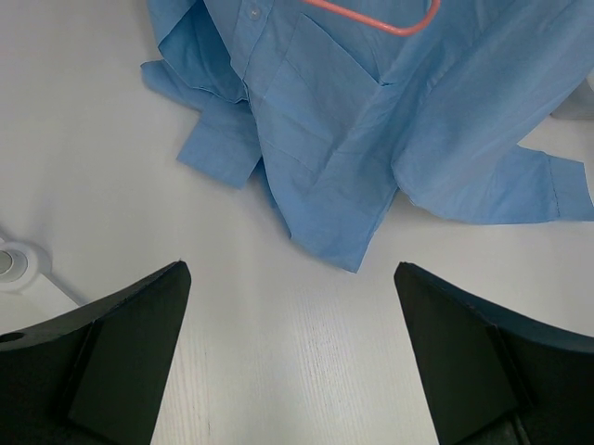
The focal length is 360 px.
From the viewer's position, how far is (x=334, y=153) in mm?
362

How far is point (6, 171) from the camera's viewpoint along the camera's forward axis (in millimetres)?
439

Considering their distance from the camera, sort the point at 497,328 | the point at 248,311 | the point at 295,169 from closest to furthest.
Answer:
the point at 497,328
the point at 295,169
the point at 248,311

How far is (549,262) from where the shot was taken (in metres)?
0.510

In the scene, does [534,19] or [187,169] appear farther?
[187,169]

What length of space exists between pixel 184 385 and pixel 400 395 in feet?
0.842

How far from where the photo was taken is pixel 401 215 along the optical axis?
1.626 feet

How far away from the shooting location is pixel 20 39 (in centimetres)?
48.4

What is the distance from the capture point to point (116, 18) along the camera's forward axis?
51.3cm

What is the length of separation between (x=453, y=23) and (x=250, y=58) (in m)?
0.186

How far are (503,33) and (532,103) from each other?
0.219 feet

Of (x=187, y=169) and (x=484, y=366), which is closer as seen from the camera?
(x=484, y=366)

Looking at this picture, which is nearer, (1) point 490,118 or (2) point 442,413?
(2) point 442,413

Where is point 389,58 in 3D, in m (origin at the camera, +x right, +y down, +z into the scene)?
(0.070, -0.129, 0.277)

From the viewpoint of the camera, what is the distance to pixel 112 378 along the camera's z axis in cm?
8.8

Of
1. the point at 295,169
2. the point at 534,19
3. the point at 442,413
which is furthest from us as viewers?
the point at 295,169

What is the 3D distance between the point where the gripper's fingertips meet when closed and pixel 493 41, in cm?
20.7

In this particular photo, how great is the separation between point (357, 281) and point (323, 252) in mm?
66

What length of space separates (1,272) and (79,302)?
0.262 ft

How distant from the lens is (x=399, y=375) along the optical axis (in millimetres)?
442

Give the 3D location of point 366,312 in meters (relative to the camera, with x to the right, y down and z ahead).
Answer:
(0.085, 0.110, 0.456)

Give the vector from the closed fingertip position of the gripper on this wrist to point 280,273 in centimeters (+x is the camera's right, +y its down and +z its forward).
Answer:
(-2.0, 4.0, 30.5)

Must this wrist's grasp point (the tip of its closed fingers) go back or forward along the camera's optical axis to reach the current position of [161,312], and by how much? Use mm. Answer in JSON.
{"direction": "back", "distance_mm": 30}

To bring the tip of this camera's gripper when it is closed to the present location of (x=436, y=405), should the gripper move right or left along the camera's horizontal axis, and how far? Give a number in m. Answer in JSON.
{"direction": "right", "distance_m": 0.045}

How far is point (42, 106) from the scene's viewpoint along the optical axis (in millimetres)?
465

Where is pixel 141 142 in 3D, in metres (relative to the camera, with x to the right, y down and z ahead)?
(-0.205, -0.110, 0.471)
